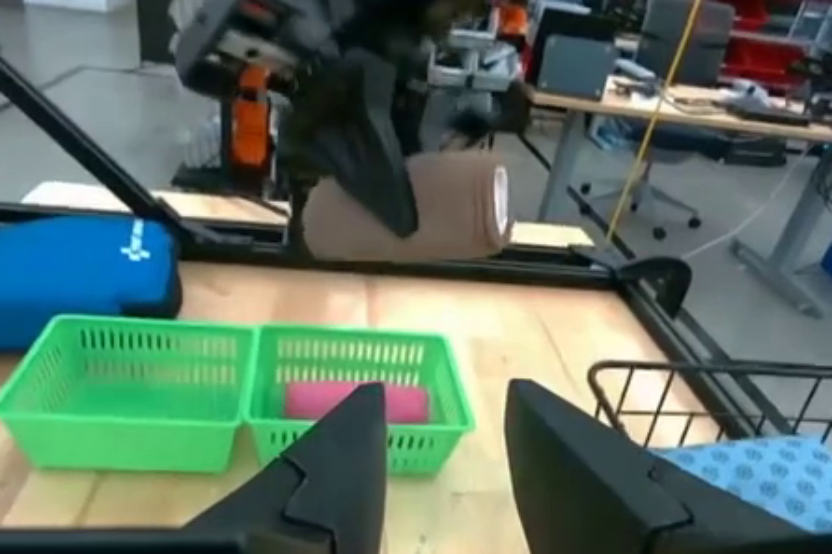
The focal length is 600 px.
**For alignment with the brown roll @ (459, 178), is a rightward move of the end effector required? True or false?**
True

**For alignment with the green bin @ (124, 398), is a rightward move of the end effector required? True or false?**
False

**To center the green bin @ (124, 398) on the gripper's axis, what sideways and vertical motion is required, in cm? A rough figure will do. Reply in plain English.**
The in-plane displacement from the gripper axis to the green bin @ (124, 398) amounts to 21cm to the left and 17cm down.

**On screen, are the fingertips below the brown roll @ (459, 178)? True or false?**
True.

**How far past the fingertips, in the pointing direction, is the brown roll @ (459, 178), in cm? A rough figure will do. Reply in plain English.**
The fingertips would draw even with the brown roll @ (459, 178) after a forward move of 16cm.

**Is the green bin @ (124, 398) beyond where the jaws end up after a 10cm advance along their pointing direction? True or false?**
True

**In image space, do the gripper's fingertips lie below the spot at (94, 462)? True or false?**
False.

